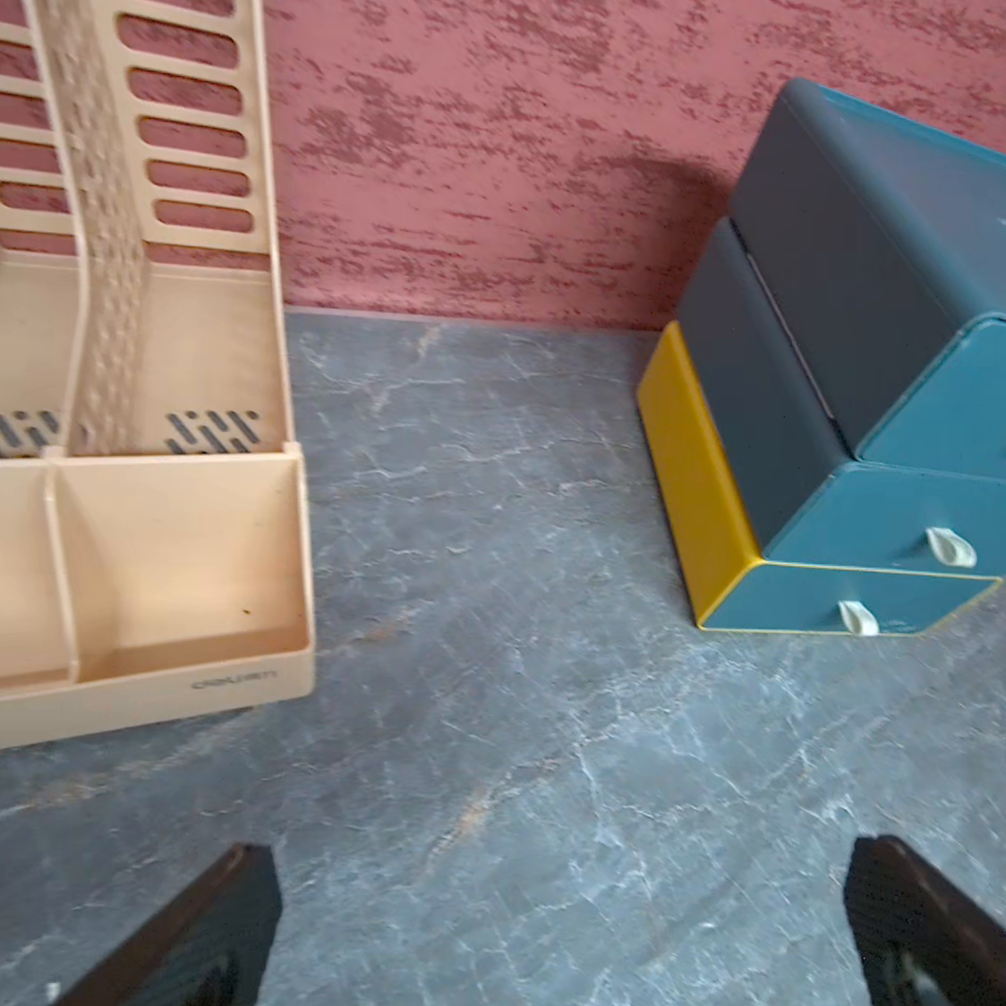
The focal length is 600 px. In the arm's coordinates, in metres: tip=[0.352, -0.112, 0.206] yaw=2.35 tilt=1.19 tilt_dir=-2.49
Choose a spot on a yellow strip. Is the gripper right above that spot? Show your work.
Yellow strip: at (698, 489)
Going straight down, the gripper lands at: (417, 990)
Error right in the image ≈ 0.133 m
Error up in the image ≈ 0.243 m
Image right, in the arm's axes = (cos(yaw), sin(yaw)) = (cos(2.35), sin(2.35)) = (-0.703, 0.711)
Image up, in the arm's axes = (-sin(yaw), cos(yaw)) = (-0.711, -0.703)
Move = error right * image right + error up * image up = 0.133 * (-0.703, 0.711) + 0.243 * (-0.711, -0.703) = (-0.266, -0.076) m
Target = tip + move = (0.352, -0.112) + (-0.266, -0.076) = (0.086, -0.188) m
Length of the move = sqrt((-0.266)^2 + (-0.076)^2) = 0.277 m
Lined up (within 0.02 m)? 0.277 >= 0.02, so no
